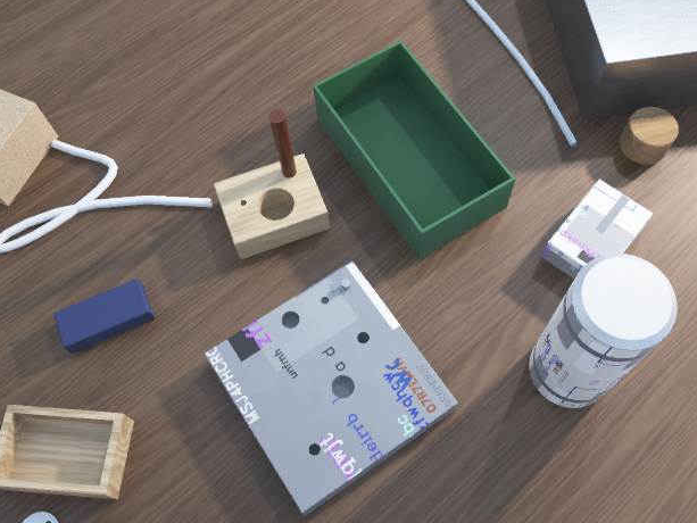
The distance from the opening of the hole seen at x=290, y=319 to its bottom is 1.0cm.
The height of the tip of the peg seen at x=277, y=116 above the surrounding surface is 6.9cm.
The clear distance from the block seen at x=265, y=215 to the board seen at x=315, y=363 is 3.8cm.
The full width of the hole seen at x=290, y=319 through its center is 1.2cm.
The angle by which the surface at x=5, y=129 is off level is 1°.
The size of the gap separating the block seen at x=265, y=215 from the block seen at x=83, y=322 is 7.0cm.
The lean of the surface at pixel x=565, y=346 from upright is 0°.
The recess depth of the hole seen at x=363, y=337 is 1.1cm.
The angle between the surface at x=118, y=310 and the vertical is 90°.
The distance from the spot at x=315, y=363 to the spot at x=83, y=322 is 16.2cm.
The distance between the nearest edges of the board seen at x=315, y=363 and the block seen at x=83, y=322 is 5.1cm.
